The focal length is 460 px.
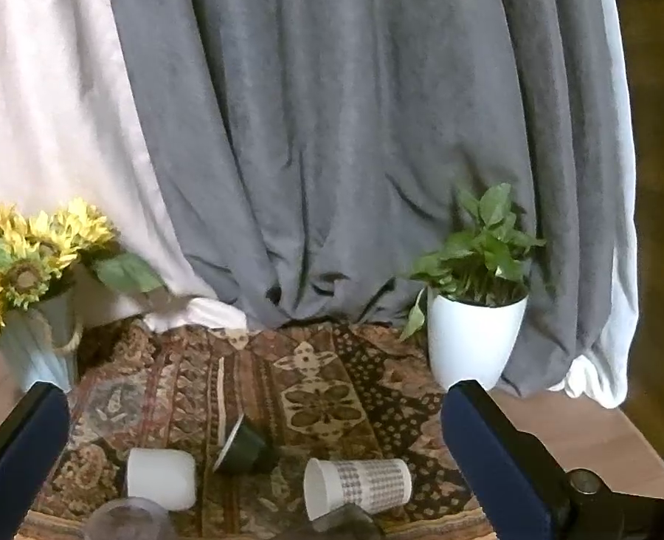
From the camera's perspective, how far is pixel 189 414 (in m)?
0.553

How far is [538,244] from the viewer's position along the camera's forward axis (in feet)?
1.819

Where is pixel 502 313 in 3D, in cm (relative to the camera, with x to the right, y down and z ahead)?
(21.2, 5.4, 53.5)

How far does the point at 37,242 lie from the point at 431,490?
547mm

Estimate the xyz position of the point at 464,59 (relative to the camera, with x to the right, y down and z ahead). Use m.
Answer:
(0.174, -0.257, 0.509)

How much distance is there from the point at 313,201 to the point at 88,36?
0.407 m

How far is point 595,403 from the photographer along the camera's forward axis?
0.570 metres

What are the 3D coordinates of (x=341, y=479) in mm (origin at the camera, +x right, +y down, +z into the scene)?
(14, 192, 388)

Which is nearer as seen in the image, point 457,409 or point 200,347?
point 457,409

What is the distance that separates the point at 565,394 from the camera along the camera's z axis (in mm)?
598

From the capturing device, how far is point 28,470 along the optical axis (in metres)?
0.074

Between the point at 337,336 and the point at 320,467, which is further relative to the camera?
the point at 337,336

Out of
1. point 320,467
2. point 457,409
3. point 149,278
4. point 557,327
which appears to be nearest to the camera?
point 457,409

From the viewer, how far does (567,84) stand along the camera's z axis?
0.472 m

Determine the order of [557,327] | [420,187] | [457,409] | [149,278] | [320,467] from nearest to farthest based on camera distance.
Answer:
1. [457,409]
2. [320,467]
3. [557,327]
4. [149,278]
5. [420,187]

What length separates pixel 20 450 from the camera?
72 millimetres

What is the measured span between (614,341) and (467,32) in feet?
1.512

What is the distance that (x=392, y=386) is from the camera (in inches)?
24.76

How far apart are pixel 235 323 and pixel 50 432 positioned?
25.13 inches

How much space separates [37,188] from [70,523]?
47.5 centimetres

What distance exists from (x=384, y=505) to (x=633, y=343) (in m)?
0.414

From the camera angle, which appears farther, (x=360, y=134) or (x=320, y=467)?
(x=360, y=134)

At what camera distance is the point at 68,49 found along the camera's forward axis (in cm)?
48.2
